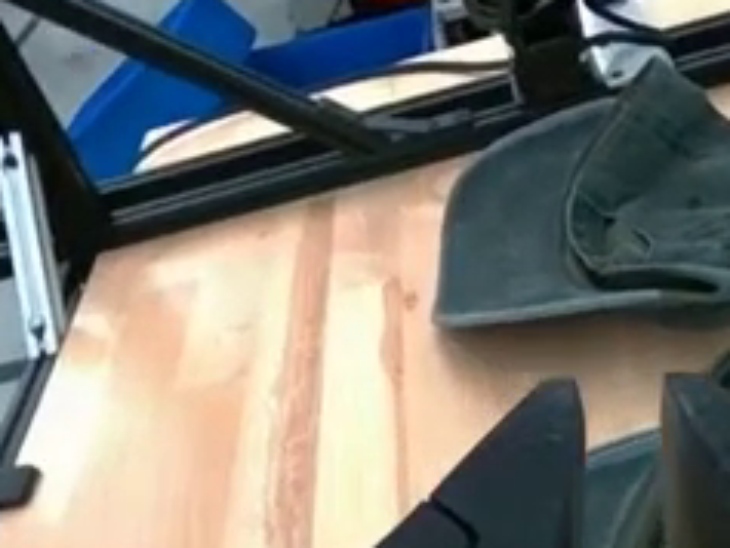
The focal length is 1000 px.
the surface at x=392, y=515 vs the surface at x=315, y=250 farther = The surface at x=315, y=250.
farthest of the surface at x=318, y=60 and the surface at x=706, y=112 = The surface at x=318, y=60.
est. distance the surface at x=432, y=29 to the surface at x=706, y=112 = 195.7 cm.
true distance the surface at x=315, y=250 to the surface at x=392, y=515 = 25.0 cm.
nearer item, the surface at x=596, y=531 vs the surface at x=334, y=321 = The surface at x=596, y=531.
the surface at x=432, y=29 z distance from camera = 247.5 cm.
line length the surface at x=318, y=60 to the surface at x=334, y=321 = 216.1 cm.
